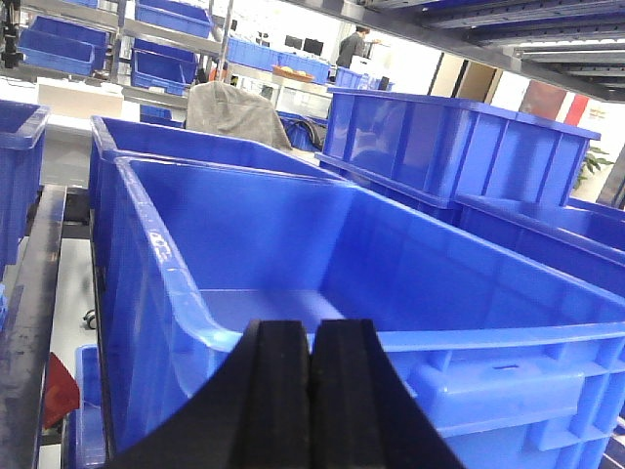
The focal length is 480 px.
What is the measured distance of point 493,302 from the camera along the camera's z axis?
442 millimetres

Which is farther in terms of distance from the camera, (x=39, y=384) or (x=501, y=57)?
(x=501, y=57)

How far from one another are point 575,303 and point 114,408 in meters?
0.36

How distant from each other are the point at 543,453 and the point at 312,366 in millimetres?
291

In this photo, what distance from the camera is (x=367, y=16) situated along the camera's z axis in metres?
1.00

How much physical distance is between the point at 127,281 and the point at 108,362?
0.08 meters

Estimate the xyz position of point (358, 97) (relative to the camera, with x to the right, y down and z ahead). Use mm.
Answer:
(120, -234, 979)

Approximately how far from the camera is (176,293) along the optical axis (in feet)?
0.78

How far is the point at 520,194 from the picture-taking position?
82.8 centimetres

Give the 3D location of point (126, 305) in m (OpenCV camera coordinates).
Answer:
(-0.137, 0.074, 0.386)

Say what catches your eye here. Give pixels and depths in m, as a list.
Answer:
- open blue bin (322,265): 0.693 m

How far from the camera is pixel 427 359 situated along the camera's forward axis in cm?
23.6

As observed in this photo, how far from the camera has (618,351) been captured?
0.28m

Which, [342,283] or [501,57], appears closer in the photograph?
[342,283]

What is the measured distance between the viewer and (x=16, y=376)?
37.2 centimetres

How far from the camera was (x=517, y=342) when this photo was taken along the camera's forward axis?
265 millimetres

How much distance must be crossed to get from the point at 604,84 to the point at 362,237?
102.7cm

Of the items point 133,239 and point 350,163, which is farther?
point 350,163
